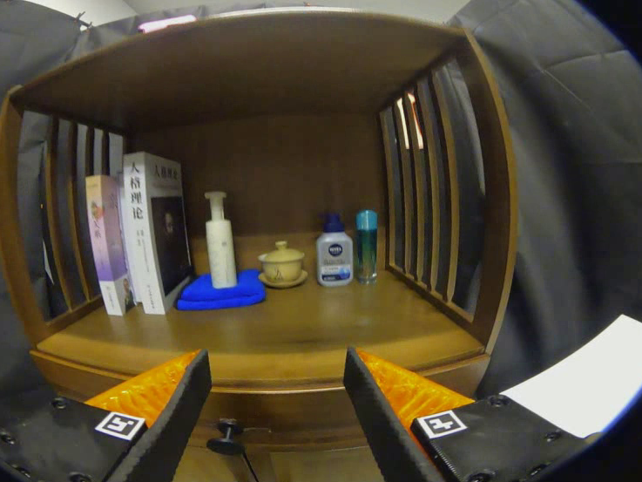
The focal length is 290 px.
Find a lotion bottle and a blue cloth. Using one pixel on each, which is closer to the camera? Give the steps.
Lotion bottle: pixel (219, 228), depth ≈ 45.7 cm
Blue cloth: pixel (199, 298), depth ≈ 40.7 cm
Compare the depths: 40.7 < 45.7
Answer: blue cloth
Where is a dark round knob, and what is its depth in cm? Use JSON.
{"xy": [223, 444], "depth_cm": 19.4}
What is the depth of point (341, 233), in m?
0.467
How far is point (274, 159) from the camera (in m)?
0.540
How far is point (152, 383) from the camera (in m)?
0.101
